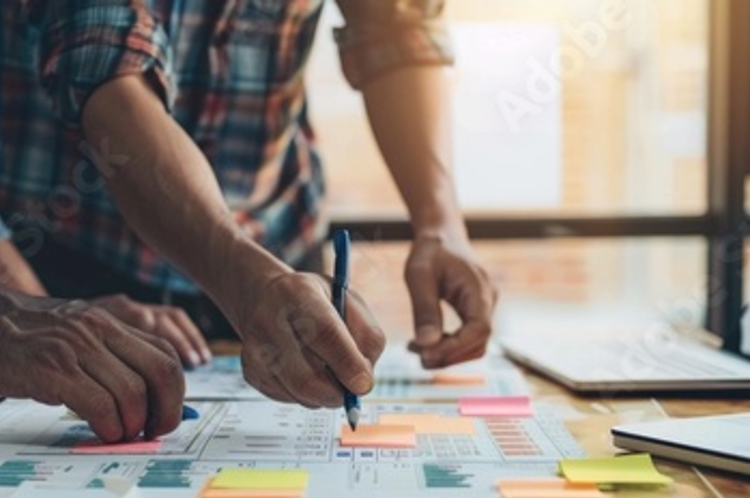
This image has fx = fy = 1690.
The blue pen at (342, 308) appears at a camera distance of 1.2 m.
